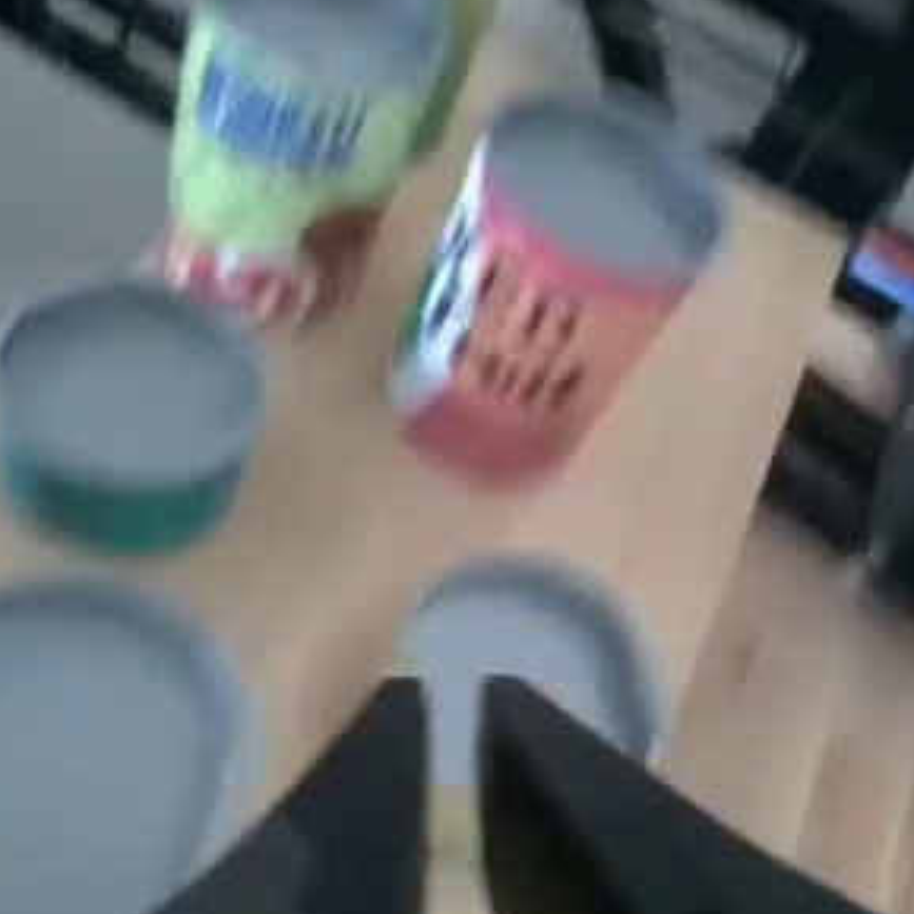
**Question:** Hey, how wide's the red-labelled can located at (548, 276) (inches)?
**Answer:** About 2.2 inches.

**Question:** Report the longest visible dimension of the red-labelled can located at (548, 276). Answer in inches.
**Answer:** About 4.1 inches.

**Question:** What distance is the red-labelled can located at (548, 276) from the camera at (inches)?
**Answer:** About 9.2 inches.

